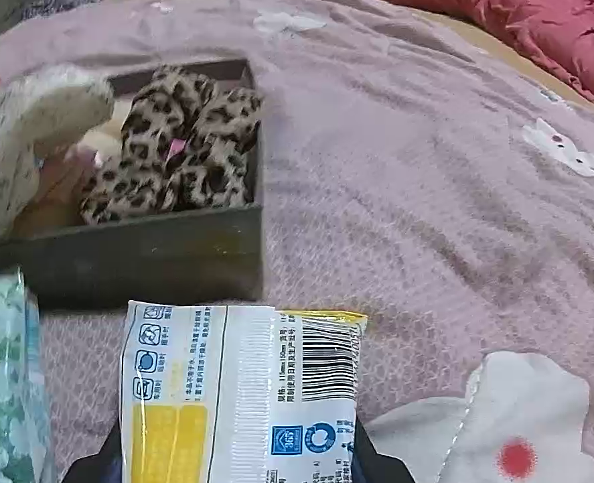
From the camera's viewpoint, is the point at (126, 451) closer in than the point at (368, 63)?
Yes.

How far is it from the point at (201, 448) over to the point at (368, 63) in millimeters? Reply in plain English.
Straight line: 371 mm.

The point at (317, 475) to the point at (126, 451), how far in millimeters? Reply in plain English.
Best guess: 49 mm.

